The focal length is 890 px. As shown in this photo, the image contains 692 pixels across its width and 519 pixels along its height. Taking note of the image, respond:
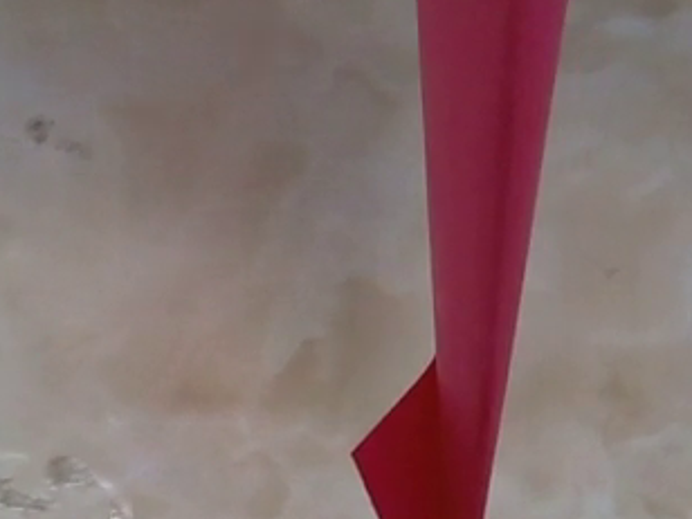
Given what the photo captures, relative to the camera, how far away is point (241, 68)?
20.1cm

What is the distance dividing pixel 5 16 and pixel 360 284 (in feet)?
0.312

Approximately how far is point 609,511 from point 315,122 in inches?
5.87

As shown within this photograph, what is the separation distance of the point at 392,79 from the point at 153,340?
8.2 centimetres

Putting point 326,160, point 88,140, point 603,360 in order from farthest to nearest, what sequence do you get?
point 603,360 → point 326,160 → point 88,140

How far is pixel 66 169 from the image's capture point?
0.190m

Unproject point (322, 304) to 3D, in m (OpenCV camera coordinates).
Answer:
(-0.005, 0.011, 0.216)

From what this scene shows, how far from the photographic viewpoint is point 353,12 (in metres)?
0.209

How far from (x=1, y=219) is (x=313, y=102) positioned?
0.233 ft

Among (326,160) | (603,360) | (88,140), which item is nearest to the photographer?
(88,140)

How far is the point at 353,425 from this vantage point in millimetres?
223

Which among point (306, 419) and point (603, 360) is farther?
point (603, 360)

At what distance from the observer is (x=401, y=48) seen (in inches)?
8.42

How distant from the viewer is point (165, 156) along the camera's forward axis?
0.646 feet

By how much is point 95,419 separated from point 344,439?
60mm

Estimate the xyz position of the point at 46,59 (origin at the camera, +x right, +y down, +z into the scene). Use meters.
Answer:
(-0.059, -0.040, 0.186)

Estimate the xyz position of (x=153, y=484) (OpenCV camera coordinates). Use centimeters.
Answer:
(-4.3, 5.1, 20.5)

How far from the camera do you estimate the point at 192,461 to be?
208mm

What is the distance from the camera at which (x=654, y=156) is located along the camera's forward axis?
250 mm

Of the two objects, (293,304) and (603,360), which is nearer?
(293,304)

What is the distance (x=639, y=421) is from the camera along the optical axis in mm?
261

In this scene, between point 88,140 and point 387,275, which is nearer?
point 88,140

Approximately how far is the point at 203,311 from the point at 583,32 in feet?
0.407
